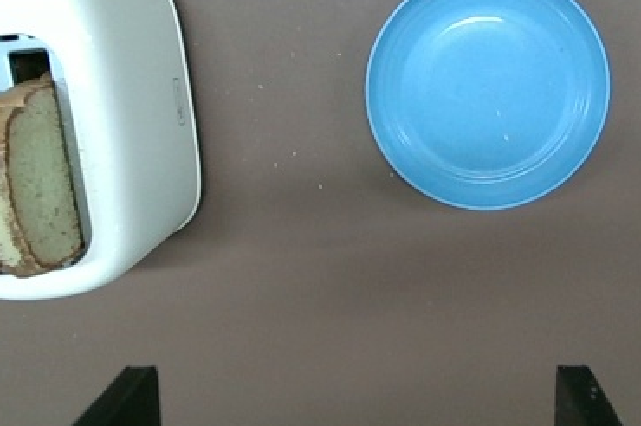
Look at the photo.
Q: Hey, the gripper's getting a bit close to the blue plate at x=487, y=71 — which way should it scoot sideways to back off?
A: left
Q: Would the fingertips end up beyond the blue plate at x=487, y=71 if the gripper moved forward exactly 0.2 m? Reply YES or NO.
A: NO
